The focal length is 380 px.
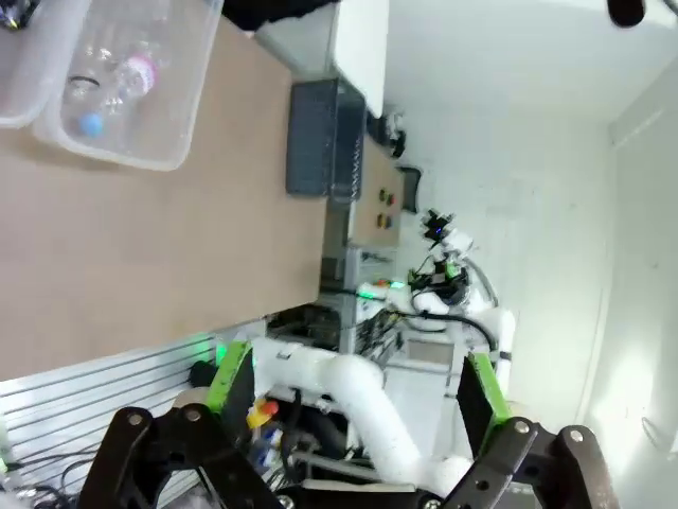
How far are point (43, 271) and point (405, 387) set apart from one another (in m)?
1.907

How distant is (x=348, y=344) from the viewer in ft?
6.595

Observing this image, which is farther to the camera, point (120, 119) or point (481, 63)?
point (481, 63)

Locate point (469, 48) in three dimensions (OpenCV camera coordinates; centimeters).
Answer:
(87.5, -141.7, 220.2)

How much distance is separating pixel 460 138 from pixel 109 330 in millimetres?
3185

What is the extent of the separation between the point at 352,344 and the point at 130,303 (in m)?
1.592

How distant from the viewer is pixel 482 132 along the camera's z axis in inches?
119.43

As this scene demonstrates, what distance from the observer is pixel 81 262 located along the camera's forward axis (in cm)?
42.8

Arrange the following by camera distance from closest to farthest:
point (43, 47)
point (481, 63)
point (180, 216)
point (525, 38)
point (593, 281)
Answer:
point (43, 47) < point (180, 216) < point (525, 38) < point (481, 63) < point (593, 281)

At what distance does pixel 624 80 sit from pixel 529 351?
2.236 meters

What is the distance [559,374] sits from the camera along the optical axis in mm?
2710

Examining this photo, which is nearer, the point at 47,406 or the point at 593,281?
the point at 47,406

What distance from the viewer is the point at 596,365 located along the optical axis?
259.8cm

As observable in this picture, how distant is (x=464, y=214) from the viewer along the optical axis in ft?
10.112

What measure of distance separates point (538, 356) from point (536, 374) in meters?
0.154

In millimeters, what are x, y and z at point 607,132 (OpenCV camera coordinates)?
(2292, -1093, 2587)

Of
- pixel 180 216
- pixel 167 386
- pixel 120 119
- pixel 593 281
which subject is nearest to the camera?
pixel 120 119

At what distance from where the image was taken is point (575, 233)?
2717mm

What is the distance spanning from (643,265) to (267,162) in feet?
8.637

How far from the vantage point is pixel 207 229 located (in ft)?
2.204

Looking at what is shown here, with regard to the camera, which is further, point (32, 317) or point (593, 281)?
point (593, 281)

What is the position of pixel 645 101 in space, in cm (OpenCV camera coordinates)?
(221.2, -114.5, 195.6)

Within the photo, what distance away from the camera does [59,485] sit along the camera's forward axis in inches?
18.59
